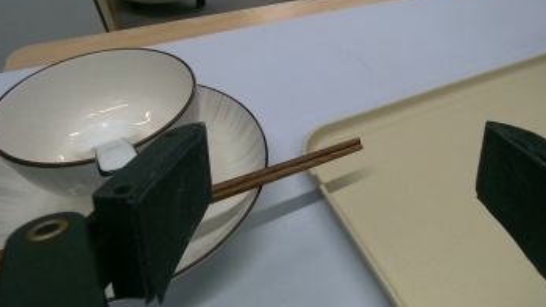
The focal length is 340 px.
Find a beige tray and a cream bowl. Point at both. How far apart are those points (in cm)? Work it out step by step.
Beige tray: at (445, 259), depth ≈ 21.5 cm
Cream bowl: at (114, 94), depth ≈ 25.4 cm
Offset across the image ≈ 25.7 cm
Depth offset = 25.4 - 21.5 = 3.9 cm
Straight-line distance = sqrt(offset across the image^2 + depth offset^2) = sqrt(25.7^2 + 3.9^2) = 26.0 cm
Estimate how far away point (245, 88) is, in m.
0.342
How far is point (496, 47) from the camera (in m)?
0.432
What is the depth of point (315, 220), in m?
0.234
